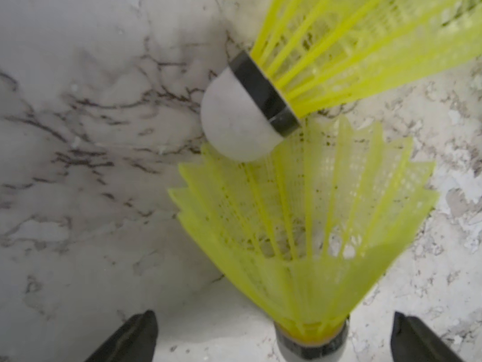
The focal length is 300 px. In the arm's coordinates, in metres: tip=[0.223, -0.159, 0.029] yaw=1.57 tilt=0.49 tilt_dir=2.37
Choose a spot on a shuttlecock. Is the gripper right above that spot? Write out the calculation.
Shuttlecock: pixel (305, 219)
Where the gripper would land: (255, 295)
Error right in the image ≈ 0.019 m
Error up in the image ≈ 0.026 m
Image right, in the arm's axes = (cos(yaw), sin(yaw)) = (cos(1.57), sin(1.57)) = (0.001, 1.000)
Image up, in the arm's axes = (-sin(yaw), cos(yaw)) = (-1.000, 0.001)
Move = error right * image right + error up * image up = 0.019 * (0.001, 1.000) + 0.026 * (-1.000, 0.001) = (-0.026, 0.019) m
Goal = tip + move = (0.223, -0.159) + (-0.026, 0.019) = (0.197, -0.140) m
Length of the move = sqrt((-0.026)^2 + 0.019^2) = 0.032 m
Lined up (within 0.02 m)? 0.032 >= 0.02, so no
